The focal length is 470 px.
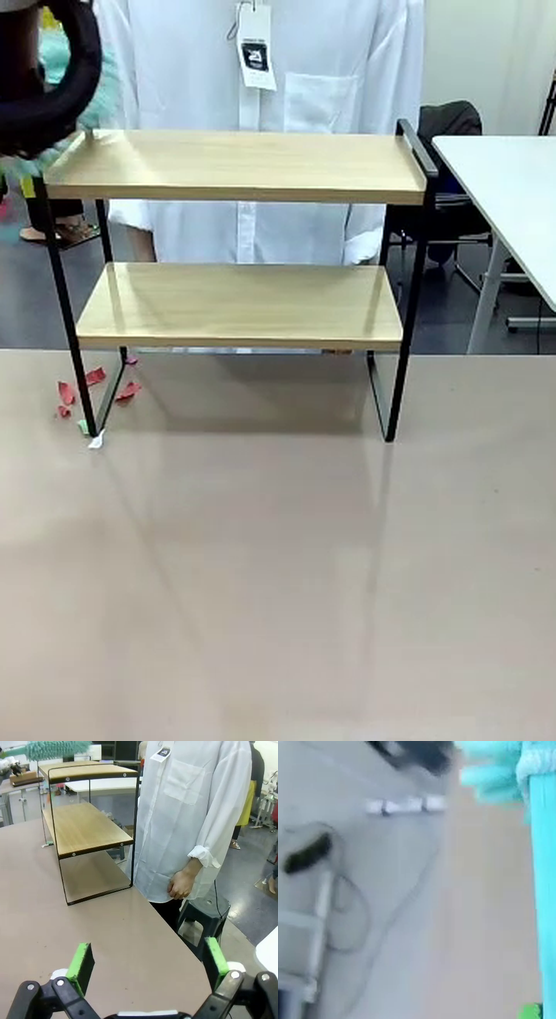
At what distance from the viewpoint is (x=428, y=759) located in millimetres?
1891

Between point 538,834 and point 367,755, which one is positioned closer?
point 538,834

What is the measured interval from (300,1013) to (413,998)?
0.575m

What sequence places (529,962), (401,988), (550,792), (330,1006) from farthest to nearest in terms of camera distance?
(330,1006)
(401,988)
(529,962)
(550,792)

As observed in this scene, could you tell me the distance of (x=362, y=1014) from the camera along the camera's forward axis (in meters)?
1.892

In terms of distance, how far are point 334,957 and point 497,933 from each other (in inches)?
60.90

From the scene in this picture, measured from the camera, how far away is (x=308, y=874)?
7.675ft

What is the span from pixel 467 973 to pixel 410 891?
1.254 meters

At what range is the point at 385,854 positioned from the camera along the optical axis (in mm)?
2022

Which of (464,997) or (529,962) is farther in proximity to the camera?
(464,997)

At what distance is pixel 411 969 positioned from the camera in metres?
1.798

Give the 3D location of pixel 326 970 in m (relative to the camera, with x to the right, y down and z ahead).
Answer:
(-0.419, 0.399, 2.084)

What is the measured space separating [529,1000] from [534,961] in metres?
0.051

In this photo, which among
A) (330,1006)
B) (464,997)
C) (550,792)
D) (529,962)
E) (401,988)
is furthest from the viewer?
(330,1006)

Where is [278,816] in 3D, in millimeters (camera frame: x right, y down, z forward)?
(-822, -366, 2678)

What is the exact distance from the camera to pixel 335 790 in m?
2.369

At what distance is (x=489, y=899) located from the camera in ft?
2.119

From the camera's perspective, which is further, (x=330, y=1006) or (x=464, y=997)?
(x=330, y=1006)

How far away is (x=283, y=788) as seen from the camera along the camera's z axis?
2.726 m

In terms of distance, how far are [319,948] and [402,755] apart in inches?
36.58

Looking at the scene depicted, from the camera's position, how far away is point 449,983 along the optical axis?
0.657 m

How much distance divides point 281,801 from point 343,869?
0.825 m

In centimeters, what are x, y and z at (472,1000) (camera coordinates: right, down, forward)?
(7.3, 16.5, 62.8)
